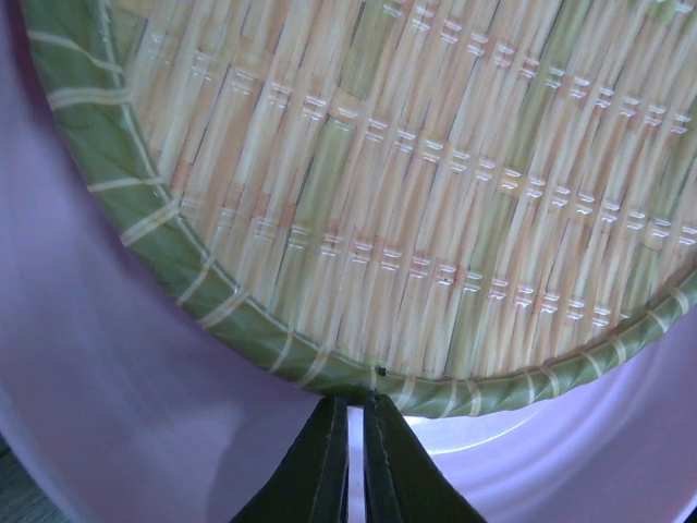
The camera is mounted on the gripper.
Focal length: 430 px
Where along the depth axis is the pink plate @ 132,414, counting from the camera? (in cm)
8.1 centimetres, roughly.
Where along the depth axis is the spot at 325,409, counting from the camera? (in cm)
8.3 centimetres, roughly.
Where along the depth axis is the spot at 479,435, counting from the camera? (in cm)
10.9 centimetres, roughly.
Where along the depth axis is the spot at 350,23, counting from the camera? (in cm)
9.1 centimetres, roughly.
Where along the depth axis is the spot at 73,426, counting from the camera? (in cm)
7.3 centimetres, roughly.
Where along the depth axis is the spot at 196,251, counting from the camera? (in cm)
8.1 centimetres, roughly.
